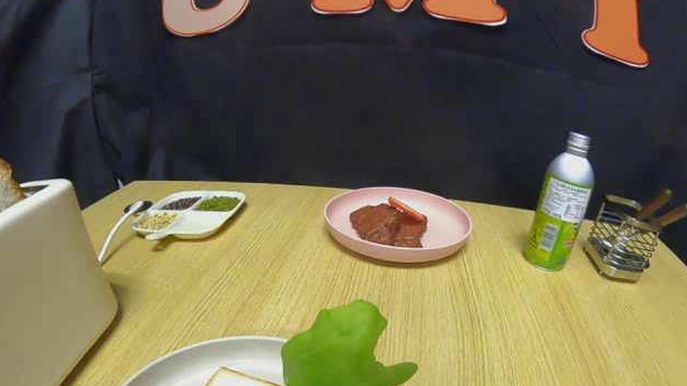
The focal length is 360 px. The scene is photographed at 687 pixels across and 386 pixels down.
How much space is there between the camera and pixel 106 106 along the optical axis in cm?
88.7

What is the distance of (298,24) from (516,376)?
79.8cm

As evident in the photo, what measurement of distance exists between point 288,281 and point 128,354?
19.8 centimetres

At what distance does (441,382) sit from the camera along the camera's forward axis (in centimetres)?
24.4

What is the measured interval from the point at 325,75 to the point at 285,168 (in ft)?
0.883

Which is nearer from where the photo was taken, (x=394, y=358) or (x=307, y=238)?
(x=394, y=358)

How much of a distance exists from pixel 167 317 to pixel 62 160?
0.843 metres

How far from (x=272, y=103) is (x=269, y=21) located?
0.228 meters

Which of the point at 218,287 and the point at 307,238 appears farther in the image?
the point at 307,238

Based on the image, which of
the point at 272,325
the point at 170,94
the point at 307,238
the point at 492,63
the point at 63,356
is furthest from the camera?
the point at 170,94

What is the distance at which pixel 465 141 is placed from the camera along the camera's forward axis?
713mm

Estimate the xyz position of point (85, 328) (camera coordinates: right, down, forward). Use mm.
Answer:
(-235, 121, 243)

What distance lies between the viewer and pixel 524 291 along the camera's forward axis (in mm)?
379

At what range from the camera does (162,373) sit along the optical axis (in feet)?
0.690

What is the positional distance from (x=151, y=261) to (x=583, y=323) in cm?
54.2

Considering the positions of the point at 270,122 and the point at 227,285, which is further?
the point at 270,122

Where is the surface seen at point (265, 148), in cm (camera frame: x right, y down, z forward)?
(-18.5, -12.9, 85.5)

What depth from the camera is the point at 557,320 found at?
1.052 ft

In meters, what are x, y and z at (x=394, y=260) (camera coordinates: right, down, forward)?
(0.062, 0.093, 0.429)

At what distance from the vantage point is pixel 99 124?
895 millimetres

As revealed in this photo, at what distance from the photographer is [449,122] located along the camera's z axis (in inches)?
27.93

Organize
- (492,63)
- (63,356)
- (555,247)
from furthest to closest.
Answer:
1. (492,63)
2. (555,247)
3. (63,356)

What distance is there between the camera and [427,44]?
25.95 inches
